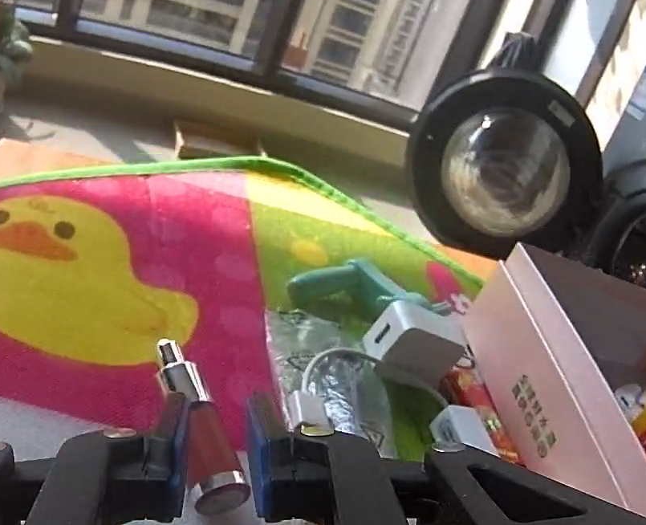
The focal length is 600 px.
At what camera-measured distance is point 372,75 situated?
216.6cm

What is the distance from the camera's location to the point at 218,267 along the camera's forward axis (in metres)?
0.331

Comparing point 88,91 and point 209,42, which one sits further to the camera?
point 209,42

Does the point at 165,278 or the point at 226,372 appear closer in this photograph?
the point at 226,372

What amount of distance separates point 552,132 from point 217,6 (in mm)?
1149

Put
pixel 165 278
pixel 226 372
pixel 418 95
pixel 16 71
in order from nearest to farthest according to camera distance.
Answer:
pixel 226 372 → pixel 165 278 → pixel 16 71 → pixel 418 95

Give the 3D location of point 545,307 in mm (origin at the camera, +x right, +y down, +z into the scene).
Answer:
(122, 24, 312)

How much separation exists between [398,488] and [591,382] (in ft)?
0.686

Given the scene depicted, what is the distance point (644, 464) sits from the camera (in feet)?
0.718

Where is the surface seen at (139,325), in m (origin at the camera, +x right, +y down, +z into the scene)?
(-0.084, 0.029, 0.265)

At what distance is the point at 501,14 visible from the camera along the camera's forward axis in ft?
6.442

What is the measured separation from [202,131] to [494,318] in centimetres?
165.9

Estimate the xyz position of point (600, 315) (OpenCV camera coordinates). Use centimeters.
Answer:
(20.0, 3.7, 39.6)

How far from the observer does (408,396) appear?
30.6 cm

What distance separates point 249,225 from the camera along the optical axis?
14.85 inches

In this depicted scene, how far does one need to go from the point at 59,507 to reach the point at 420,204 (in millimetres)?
1490

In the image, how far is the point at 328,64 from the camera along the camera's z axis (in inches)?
82.07

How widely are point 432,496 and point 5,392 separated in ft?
0.567

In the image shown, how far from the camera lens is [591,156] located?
4.495 feet

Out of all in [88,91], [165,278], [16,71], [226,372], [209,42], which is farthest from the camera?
[209,42]

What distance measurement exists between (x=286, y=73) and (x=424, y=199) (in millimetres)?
787

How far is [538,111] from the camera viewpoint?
4.482 feet

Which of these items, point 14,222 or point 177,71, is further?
point 177,71
